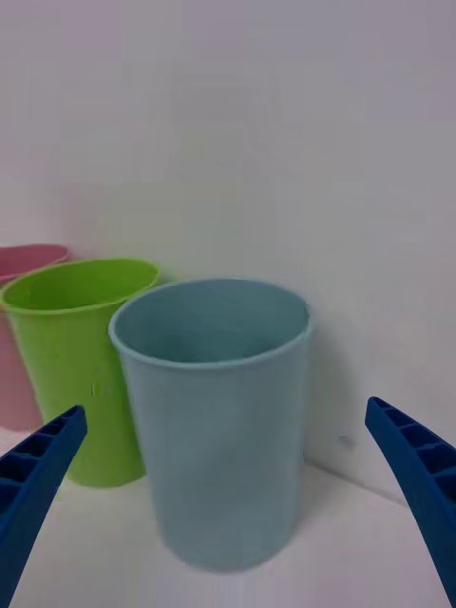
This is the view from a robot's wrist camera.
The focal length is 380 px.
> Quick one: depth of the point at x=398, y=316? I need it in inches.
Somewhere near 13 inches.
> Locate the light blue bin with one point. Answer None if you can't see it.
x=218, y=475
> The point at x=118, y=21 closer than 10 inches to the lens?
No.
